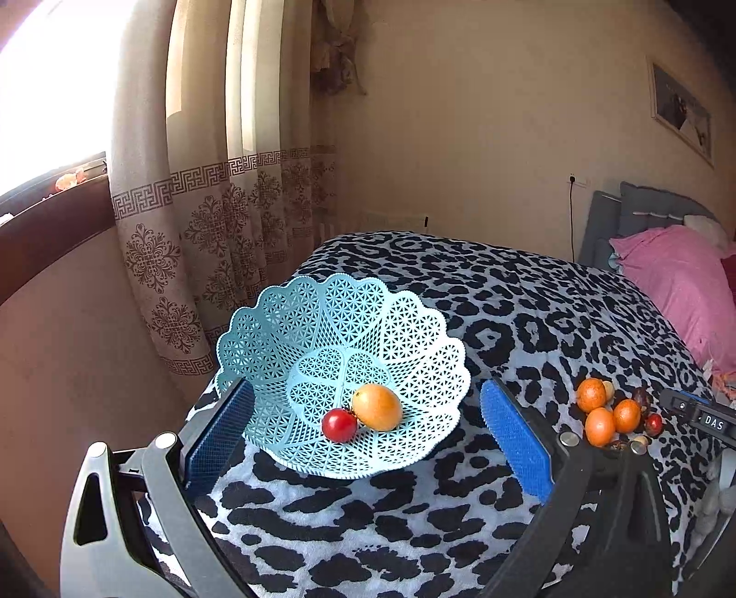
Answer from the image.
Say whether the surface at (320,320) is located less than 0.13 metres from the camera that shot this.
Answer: no
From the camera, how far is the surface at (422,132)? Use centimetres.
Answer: approximately 139.7 centimetres
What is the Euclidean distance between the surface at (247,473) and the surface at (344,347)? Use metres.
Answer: approximately 0.168 metres
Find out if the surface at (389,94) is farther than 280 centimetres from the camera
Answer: no
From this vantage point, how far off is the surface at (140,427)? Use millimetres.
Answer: approximately 473 millimetres
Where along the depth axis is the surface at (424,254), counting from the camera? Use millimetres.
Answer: approximately 513 millimetres
